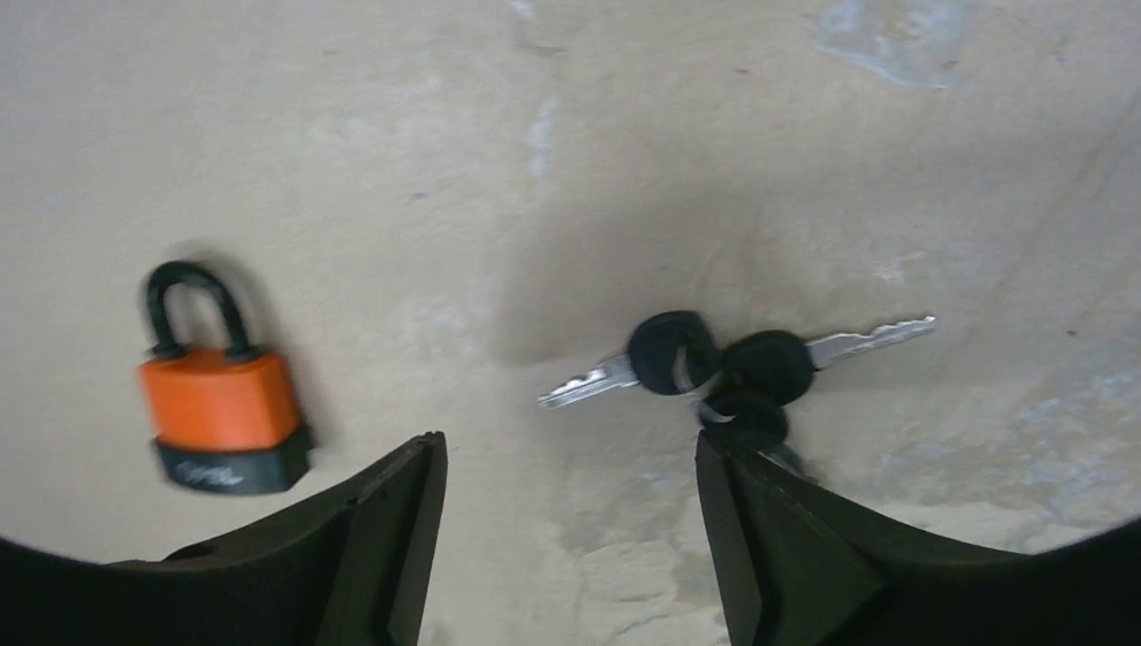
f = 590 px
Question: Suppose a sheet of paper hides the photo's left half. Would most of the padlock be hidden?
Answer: Yes

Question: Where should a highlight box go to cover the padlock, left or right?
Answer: Left

